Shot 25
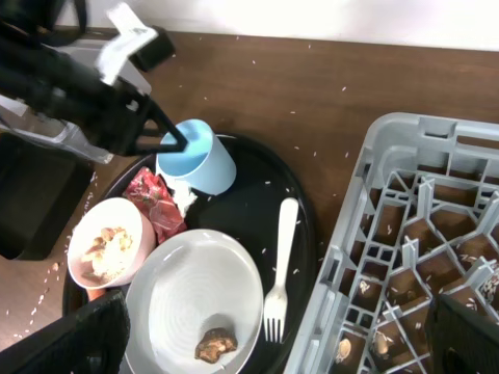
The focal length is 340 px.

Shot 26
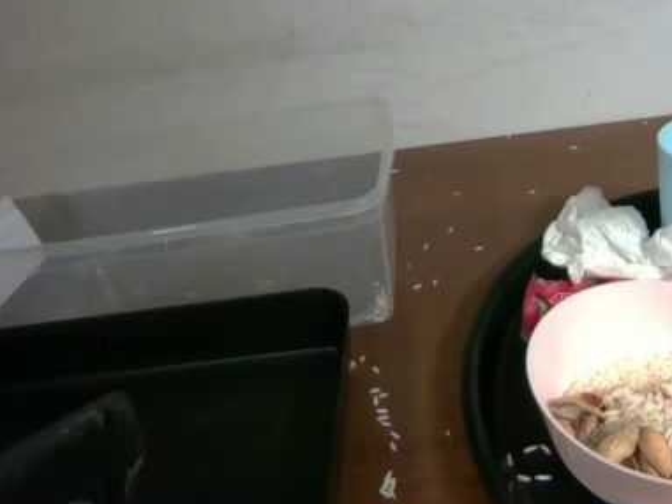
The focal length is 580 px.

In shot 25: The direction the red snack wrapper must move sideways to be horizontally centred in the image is right.
